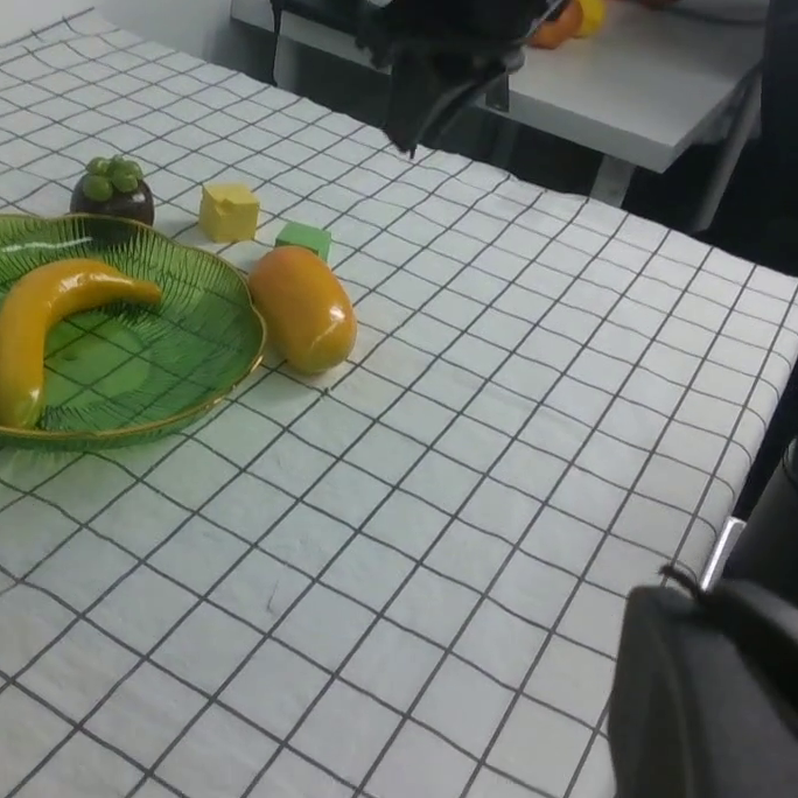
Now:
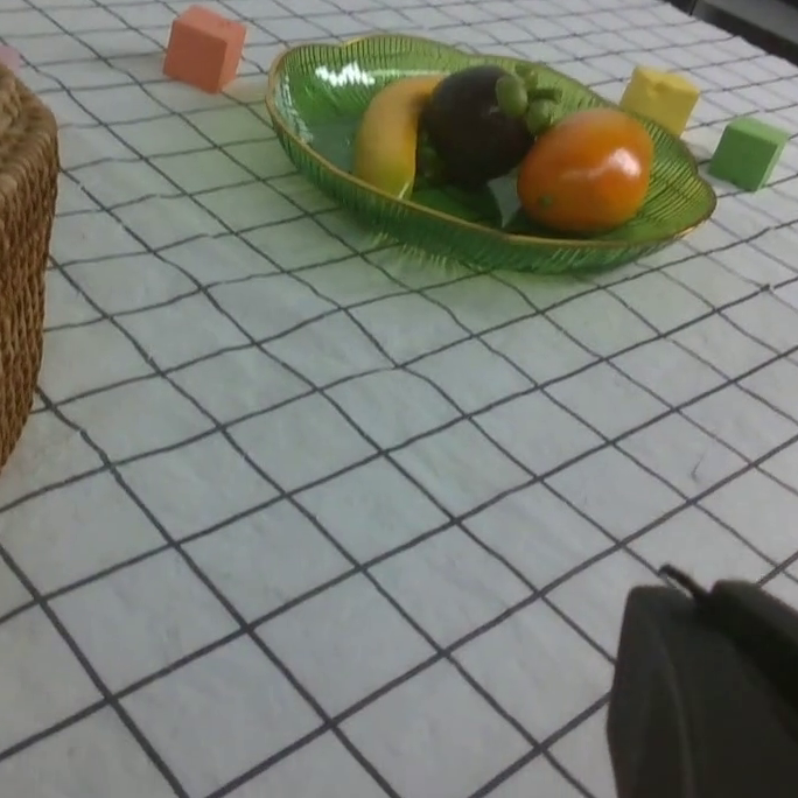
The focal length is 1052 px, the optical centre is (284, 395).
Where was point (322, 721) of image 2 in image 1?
out of view
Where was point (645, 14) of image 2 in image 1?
[221, 92]
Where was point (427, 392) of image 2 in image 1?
[45, 602]
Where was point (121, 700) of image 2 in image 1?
out of view
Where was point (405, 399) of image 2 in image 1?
[26, 617]
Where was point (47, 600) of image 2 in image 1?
out of view
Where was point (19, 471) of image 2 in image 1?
out of view
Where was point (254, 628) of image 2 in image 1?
out of view
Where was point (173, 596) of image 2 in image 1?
out of view
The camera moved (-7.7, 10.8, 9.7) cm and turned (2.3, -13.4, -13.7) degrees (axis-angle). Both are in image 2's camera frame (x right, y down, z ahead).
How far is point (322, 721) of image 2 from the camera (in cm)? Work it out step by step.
Match in image 1: out of view, so can't triangulate
Depth by eye ≈ 29.6 cm
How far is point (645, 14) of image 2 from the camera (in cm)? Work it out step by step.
Match in image 1: (221, 92)
Lens distortion: small
Without the rotation = (221, 92) rotated by (-2.3, 13.4, 13.7) degrees = (536, 154)
Shift in y = 154 - 14 = 140 px
Pixels from centre = 154 - 395 = -241 px
Depth = (focal length × move down - pixels from centre × move ahead) / shift = (1052 × 10.8 - (-241) × 9.7) / 140 = (11361.6 - (-2337.7)) / 140 = 13699.3 / 140 = 97.9 cm
